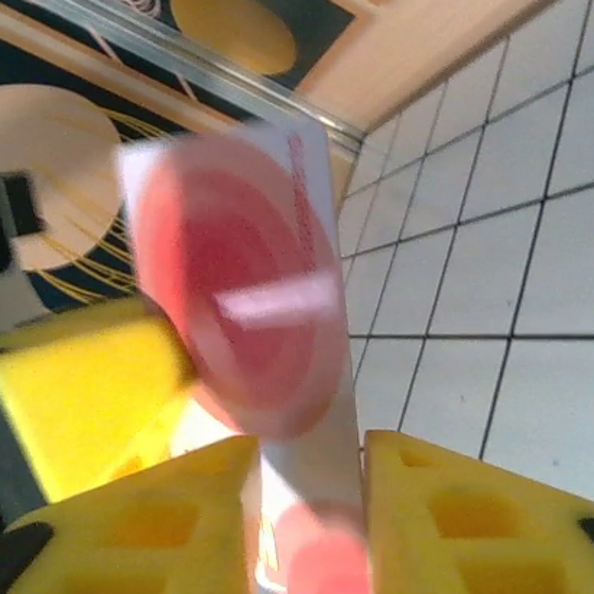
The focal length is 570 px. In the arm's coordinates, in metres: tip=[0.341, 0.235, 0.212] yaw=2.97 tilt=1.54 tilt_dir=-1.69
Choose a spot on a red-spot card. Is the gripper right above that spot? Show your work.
Red-spot card: at (253, 291)
Going straight down, the gripper lands at: (309, 463)
Error right in the image ≈ 0.017 m, after correcting for the viewing angle (in raw pixels, the point is left of the landing spot)
Error up in the image ≈ 0.015 m
Image right, in the arm's axes = (cos(yaw), sin(yaw)) = (cos(2.97), sin(2.97)) = (-0.985, 0.171)
Image up, in the arm's axes = (-sin(yaw), cos(yaw)) = (-0.171, -0.985)
Move = error right × image right + error up × image up = 0.017 × (-0.985, 0.171) + 0.015 × (-0.171, -0.985) = (-0.019, -0.012) m
New position = tip + move = (0.341, 0.235) + (-0.019, -0.012) = (0.322, 0.223) m
Distance to move = √((-0.019)² + (-0.012)²) = 0.022 m
Lined up (within 0.02 m)? 0.022 ≥ 0.02, so no
